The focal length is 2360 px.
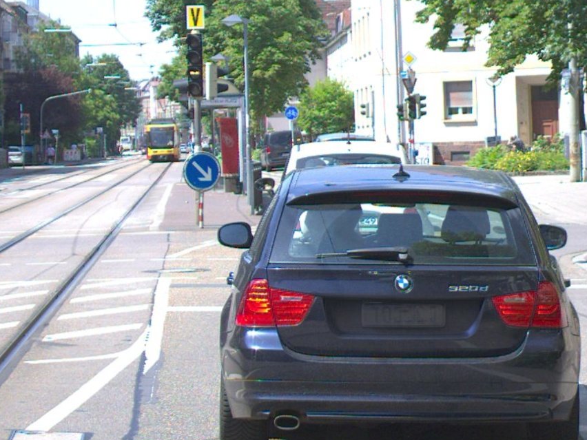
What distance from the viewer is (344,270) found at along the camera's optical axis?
1059 cm

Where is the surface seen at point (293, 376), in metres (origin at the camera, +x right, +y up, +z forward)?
(0.00, -0.69, 10.52)

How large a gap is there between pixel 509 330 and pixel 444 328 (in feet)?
0.96

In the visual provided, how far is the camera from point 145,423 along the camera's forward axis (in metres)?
13.2

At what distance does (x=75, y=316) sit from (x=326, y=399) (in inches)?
404

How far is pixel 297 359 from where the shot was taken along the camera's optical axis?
1061cm

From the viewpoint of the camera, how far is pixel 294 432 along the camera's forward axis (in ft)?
34.9

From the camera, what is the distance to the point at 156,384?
49.1ft

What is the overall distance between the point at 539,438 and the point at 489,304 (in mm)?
676

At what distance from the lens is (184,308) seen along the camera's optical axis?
21.5 metres

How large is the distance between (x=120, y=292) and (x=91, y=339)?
16.6 feet

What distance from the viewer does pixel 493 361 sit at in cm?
1060

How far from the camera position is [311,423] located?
34.7ft

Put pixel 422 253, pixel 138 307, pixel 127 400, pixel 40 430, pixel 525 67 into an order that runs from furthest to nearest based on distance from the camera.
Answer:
pixel 525 67
pixel 138 307
pixel 127 400
pixel 40 430
pixel 422 253

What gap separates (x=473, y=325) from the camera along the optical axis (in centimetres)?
1056

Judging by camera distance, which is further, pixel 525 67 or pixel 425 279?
pixel 525 67

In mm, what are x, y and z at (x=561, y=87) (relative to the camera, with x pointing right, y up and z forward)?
(8811, 4343, 77414)

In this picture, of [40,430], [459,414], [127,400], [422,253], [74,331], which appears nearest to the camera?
[459,414]

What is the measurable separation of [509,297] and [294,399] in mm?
1074

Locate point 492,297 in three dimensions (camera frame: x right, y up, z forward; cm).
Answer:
(89, -34, 1051)

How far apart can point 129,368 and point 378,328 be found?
5651 millimetres

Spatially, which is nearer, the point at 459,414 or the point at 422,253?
the point at 459,414

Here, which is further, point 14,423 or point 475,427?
point 14,423
